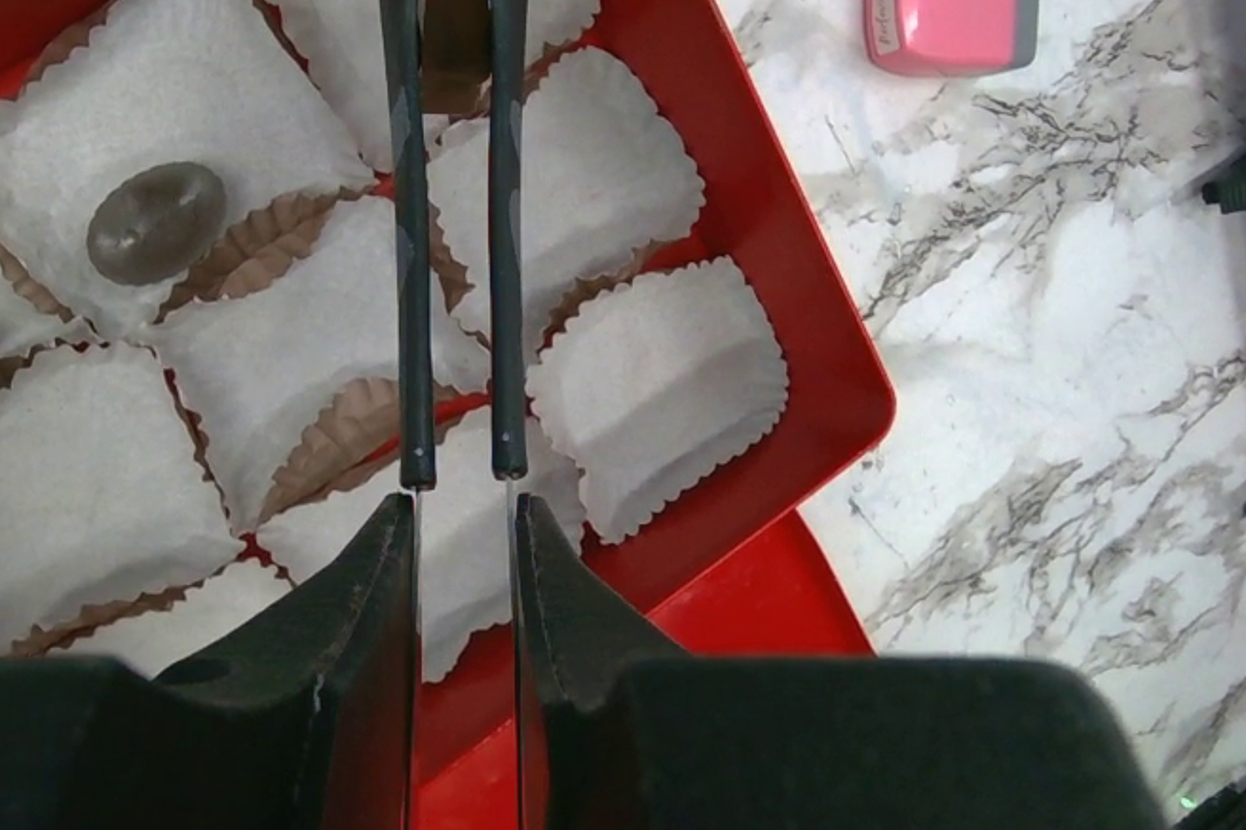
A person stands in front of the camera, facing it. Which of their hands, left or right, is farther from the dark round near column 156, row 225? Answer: left
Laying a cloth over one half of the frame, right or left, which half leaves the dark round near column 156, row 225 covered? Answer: left
